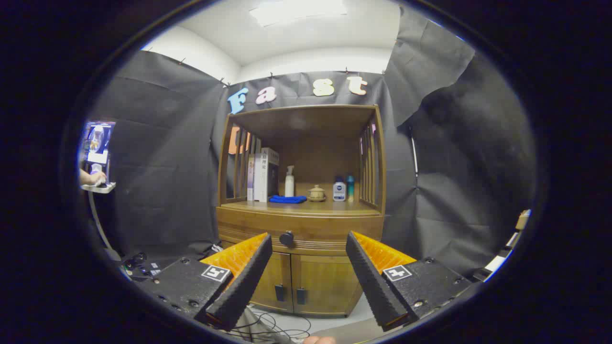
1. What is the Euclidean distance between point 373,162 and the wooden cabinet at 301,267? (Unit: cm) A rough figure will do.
About 48 centimeters apart.
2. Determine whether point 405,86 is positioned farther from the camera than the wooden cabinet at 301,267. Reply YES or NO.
YES.
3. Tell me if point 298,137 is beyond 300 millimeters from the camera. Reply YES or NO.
YES.
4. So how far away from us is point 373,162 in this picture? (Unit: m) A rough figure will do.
Somewhere near 0.52 meters.
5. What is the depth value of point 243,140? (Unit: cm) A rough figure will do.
The depth is 65 centimeters.
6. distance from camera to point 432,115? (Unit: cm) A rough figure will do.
I'd estimate 66 centimeters.
